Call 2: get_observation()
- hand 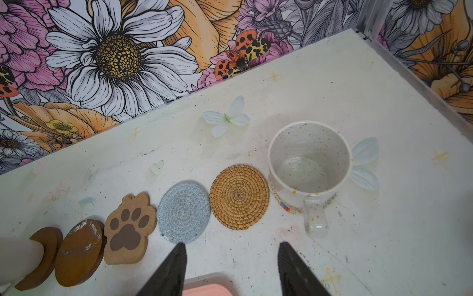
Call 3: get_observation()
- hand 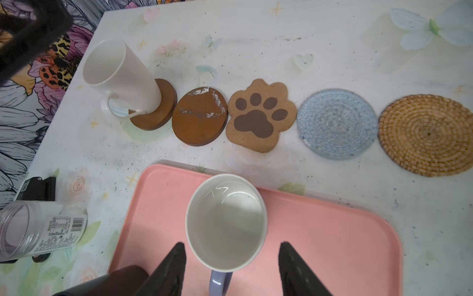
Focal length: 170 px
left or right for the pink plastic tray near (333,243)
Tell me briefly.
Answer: Easy: right.
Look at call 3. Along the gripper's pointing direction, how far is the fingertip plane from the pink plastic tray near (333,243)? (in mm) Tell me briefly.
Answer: Close to 80 millimetres.
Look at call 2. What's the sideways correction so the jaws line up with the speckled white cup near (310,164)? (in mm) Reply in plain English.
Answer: 125 millimetres to the right to line up with the speckled white cup near (310,164).
